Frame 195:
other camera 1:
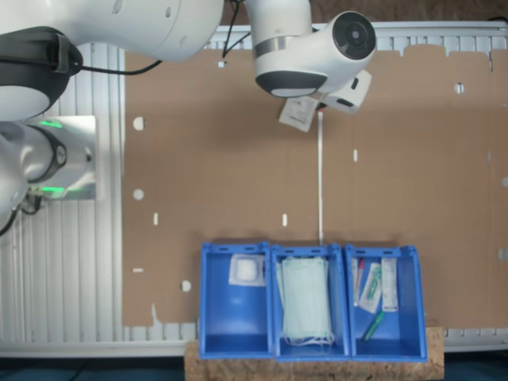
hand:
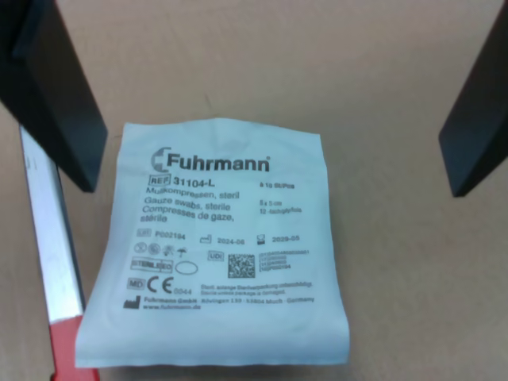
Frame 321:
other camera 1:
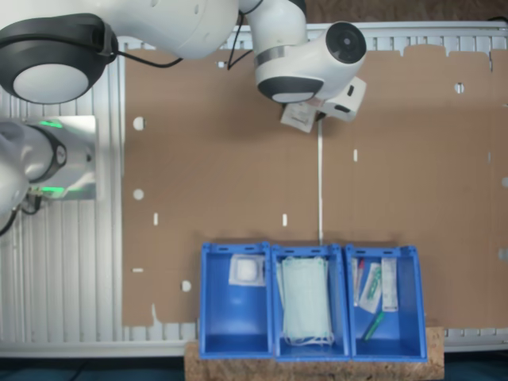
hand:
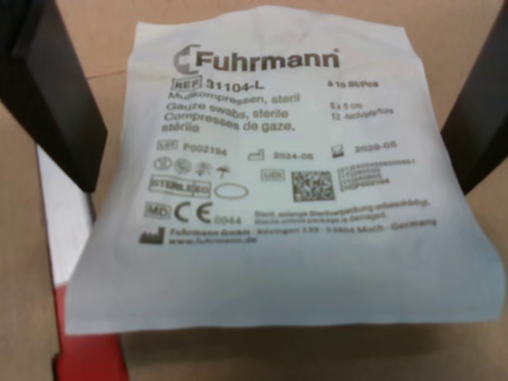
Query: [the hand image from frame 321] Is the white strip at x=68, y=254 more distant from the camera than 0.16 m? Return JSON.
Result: {"result": false}
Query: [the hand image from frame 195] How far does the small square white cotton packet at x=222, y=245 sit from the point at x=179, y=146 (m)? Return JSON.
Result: {"result_m": 0.040}
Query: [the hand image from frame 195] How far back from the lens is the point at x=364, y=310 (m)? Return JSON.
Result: {"result_m": 0.174}
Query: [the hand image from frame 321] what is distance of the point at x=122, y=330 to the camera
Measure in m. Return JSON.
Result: {"result_m": 0.083}
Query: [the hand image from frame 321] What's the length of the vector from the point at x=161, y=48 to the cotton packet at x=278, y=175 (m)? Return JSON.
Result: {"result_m": 0.050}
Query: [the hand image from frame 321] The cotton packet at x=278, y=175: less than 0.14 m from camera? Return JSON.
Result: {"result": true}
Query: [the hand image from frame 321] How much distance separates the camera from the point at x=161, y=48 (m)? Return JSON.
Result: {"result_m": 0.124}
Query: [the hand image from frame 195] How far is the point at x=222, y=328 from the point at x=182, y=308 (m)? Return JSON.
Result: {"result_m": 0.013}
